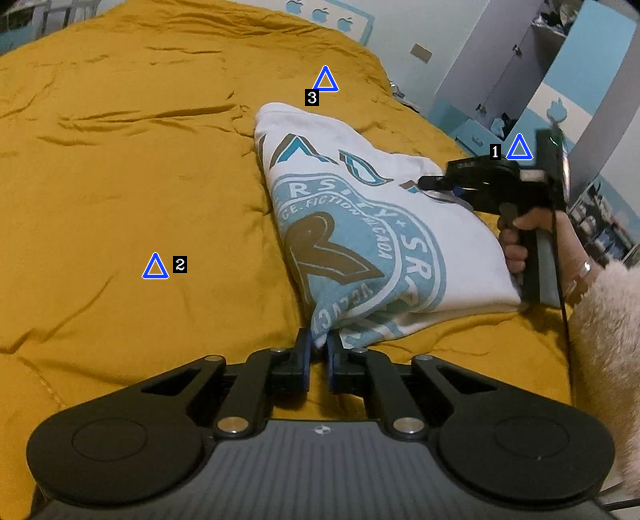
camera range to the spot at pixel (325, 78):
91.8 centimeters
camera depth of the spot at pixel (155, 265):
16.6 centimeters
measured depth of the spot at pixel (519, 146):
141.7 centimeters
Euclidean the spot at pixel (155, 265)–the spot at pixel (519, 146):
193.1 centimeters
